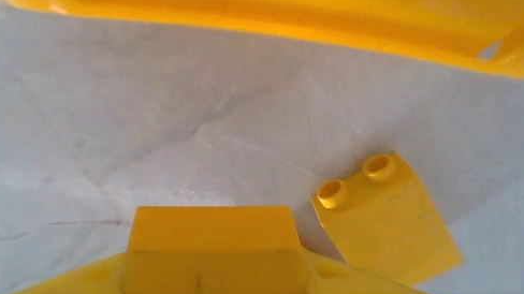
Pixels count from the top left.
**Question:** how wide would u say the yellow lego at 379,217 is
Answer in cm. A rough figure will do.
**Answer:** Something like 3 centimeters.

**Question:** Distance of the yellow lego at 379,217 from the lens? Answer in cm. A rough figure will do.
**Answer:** It's 13 centimeters away.

